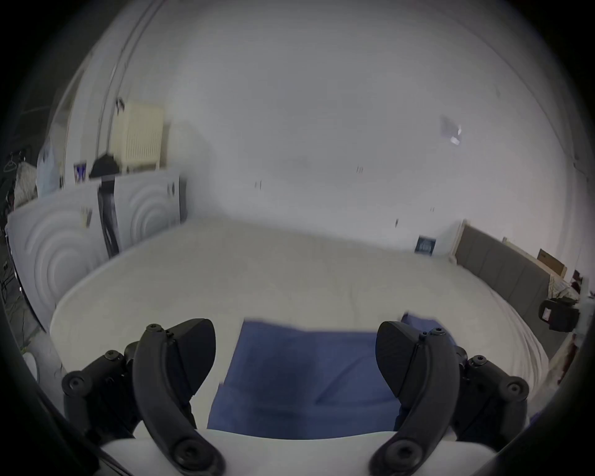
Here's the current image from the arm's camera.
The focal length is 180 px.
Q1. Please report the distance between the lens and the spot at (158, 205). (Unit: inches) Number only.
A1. 34.9

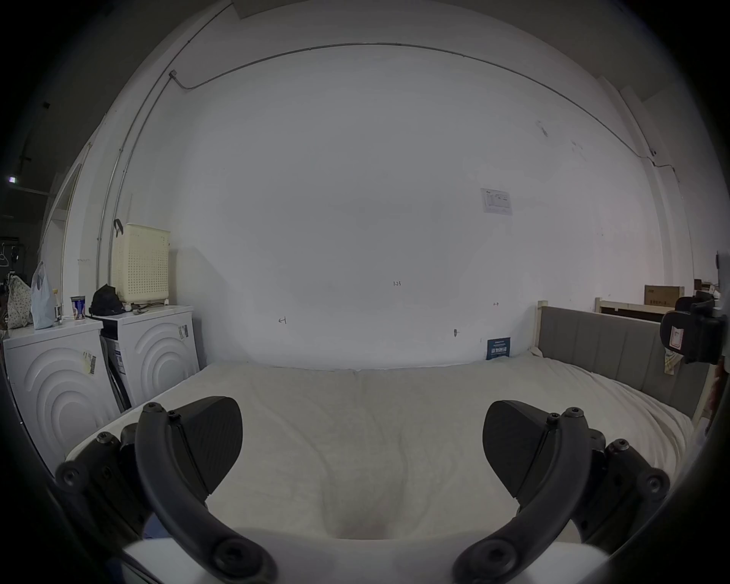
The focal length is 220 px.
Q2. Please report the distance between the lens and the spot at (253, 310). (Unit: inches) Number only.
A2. 45.8

